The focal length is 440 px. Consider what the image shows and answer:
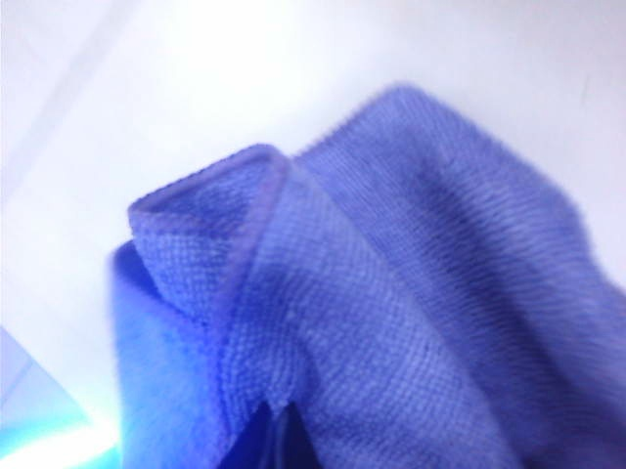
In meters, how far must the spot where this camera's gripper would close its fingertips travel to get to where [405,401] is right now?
0.031

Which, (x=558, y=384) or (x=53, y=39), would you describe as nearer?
(x=558, y=384)

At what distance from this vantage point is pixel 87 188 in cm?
17.6

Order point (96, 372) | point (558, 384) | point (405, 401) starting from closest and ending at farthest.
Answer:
point (405, 401), point (558, 384), point (96, 372)

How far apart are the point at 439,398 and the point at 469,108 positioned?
93mm

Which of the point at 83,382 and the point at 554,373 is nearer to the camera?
the point at 554,373

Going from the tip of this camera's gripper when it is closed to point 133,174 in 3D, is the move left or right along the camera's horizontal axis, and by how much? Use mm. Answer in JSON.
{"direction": "left", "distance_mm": 63}

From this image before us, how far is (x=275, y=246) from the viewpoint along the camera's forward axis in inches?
4.18

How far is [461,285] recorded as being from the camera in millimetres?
144

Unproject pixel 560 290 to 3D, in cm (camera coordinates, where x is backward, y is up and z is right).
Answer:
(-13.0, -1.7, 7.1)

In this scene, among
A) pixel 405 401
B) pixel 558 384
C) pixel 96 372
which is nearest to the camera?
pixel 405 401

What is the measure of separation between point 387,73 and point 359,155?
3.1 centimetres

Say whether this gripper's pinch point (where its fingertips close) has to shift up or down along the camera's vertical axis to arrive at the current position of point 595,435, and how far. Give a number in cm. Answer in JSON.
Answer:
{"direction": "down", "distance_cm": 2.3}

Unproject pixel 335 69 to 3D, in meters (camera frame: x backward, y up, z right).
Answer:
(-0.159, 0.058, 0.006)

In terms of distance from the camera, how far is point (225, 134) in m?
0.166

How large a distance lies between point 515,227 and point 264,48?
0.351 ft

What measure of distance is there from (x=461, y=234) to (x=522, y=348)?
0.040m

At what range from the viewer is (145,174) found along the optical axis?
0.172m

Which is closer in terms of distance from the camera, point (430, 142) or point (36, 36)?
point (430, 142)

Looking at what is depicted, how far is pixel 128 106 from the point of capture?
0.174 meters

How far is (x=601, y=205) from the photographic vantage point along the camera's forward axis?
13.6cm

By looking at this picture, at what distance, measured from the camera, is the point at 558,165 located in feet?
0.459

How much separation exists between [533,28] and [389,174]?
0.065m

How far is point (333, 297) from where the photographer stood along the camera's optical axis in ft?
0.354

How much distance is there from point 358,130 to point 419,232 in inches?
1.61

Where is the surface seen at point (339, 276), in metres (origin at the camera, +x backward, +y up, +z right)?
(-0.110, -0.011, 0.005)

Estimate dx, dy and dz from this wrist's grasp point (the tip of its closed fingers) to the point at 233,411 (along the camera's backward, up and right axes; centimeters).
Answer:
(-0.3, -0.2, -1.0)
